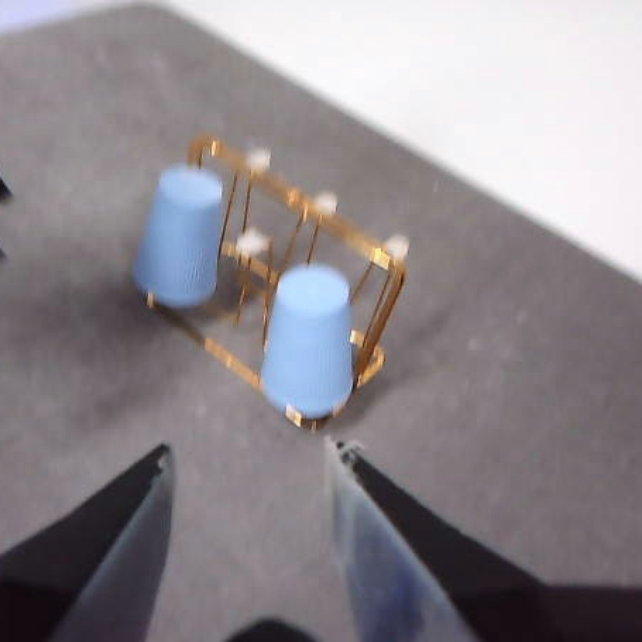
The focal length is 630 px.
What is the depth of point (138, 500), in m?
0.100
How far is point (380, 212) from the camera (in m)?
0.802
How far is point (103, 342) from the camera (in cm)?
60.4
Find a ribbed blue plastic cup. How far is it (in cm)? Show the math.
Position in the image: (174, 268)
Edge pixels: (172, 306), (183, 166)
Apparent size = sqrt((183 - 172)^2 + (306 - 166)^2) = 140 px
Real size ≈ 12.2 cm
Distance from the camera = focal length * real size / apparent size = 630 * 12.2 / 140 = 54.9 cm
